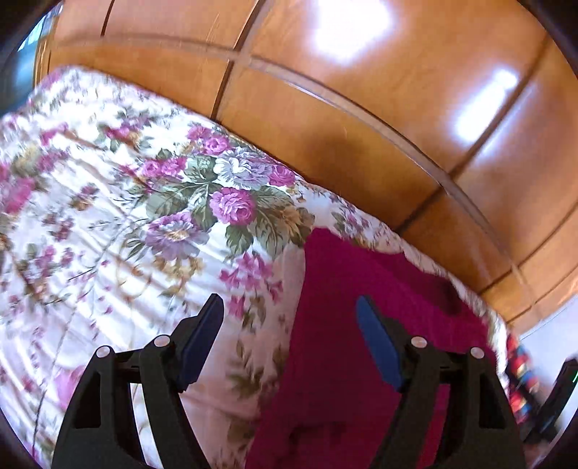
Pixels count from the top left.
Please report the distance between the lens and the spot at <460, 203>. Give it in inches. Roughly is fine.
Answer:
About 12 inches
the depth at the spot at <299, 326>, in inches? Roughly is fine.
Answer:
About 7 inches
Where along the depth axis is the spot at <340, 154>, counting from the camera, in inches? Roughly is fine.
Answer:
About 13 inches
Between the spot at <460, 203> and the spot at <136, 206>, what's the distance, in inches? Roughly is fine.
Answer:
About 19 inches
